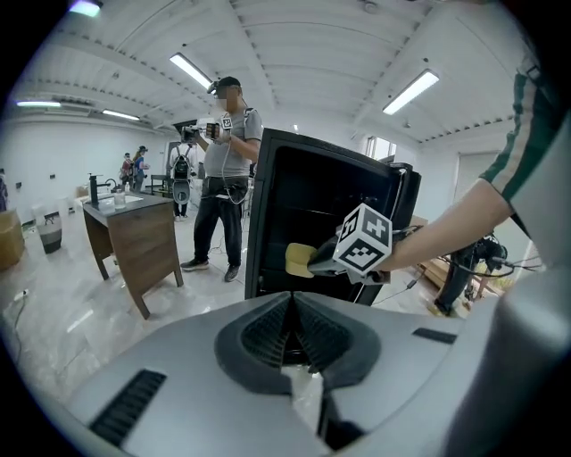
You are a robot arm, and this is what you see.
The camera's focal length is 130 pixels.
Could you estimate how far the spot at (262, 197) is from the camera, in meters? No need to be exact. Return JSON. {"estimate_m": 0.29}
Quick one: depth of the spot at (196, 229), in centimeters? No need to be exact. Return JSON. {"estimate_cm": 120}
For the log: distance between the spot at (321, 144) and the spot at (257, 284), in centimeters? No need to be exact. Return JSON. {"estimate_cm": 40}
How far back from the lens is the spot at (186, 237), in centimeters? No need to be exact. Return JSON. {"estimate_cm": 180}
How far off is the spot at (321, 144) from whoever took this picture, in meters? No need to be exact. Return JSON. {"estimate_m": 0.26}
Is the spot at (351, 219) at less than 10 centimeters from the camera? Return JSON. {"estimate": false}
